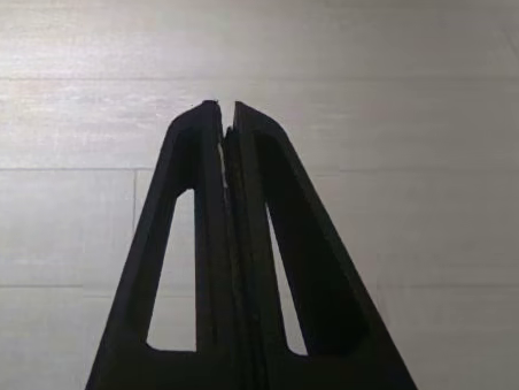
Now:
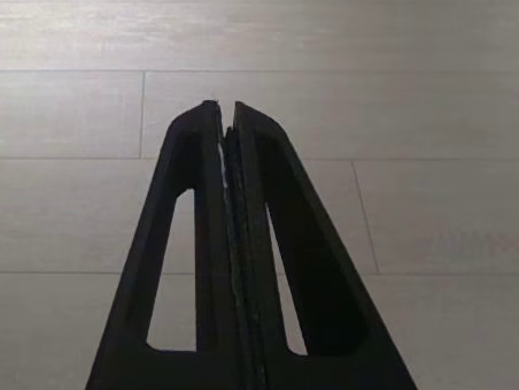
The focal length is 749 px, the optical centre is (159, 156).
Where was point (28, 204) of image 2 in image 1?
out of view
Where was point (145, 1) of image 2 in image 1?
[136, 78]
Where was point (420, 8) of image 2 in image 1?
[448, 86]
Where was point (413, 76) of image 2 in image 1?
[445, 174]
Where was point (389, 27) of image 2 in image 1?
[414, 110]
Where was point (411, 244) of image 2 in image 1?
out of view
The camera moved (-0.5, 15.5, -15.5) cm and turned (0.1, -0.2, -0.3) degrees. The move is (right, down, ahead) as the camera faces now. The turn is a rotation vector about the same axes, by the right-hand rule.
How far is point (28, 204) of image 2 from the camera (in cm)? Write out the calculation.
In image 1: out of view, so can't triangulate
Depth by eye ≈ 100.4 cm
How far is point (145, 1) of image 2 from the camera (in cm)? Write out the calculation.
In image 1: (136, 78)
Lens distortion: small
With the camera's turn undone = (136, 78) rotated by (-0.1, 0.2, 0.3) degrees = (139, 79)
Parallax in y = 79 - 1 = 78 px
Pixels from centre = 79 - 156 = -77 px
Depth = (focal length * move down - pixels from centre * move ahead) / parallax = (749 * 15.5 - (-77) * (-15.5)) / 78 = (11609.5 - 1193.5) / 78 = 10416 / 78 = 133.5 cm
